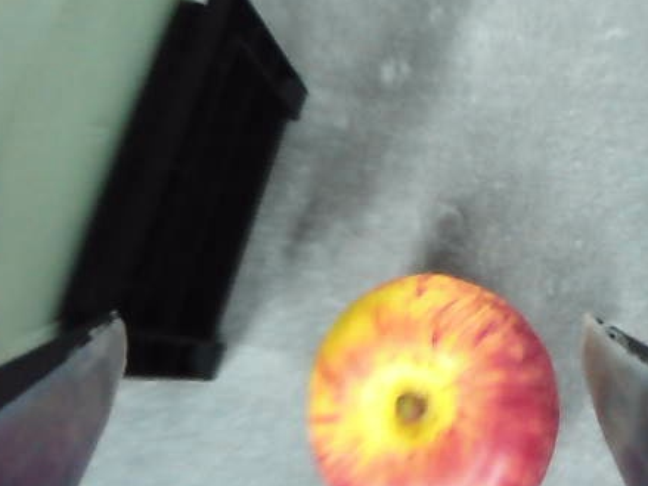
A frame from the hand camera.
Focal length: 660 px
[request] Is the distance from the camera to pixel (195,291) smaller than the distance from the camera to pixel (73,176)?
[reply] no
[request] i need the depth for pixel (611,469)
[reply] about 215 millimetres
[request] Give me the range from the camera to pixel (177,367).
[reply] about 232 millimetres
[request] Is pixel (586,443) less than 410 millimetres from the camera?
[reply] yes
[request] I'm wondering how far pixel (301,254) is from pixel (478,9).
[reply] about 122 millimetres
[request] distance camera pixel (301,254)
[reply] about 258 millimetres
